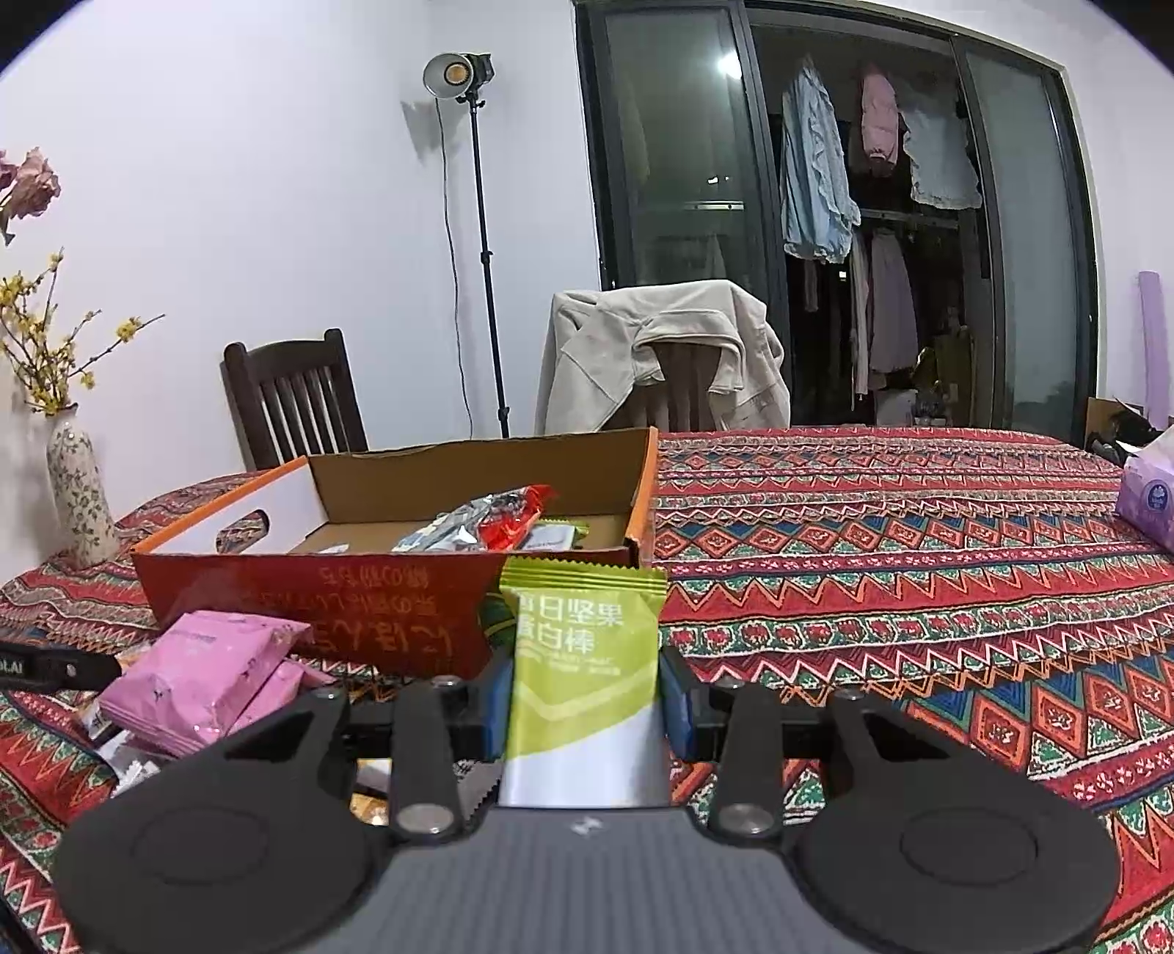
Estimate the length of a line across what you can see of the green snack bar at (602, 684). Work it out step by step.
True size ~ 3.3 cm
Edge pixels: (512, 684), (657, 684)
Size in pixels = 657 - 512 = 145 px
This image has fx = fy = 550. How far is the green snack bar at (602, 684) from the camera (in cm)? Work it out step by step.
Depth = focal length * true size / size in pixels = 550 * 3.3 / 145 = 12.5 cm
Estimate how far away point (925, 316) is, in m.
2.974
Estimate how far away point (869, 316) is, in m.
2.722
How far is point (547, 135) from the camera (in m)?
1.599
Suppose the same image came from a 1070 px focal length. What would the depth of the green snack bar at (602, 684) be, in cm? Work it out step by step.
Depth = focal length * true size / size in pixels = 1070 * 3.3 / 145 = 24.4 cm
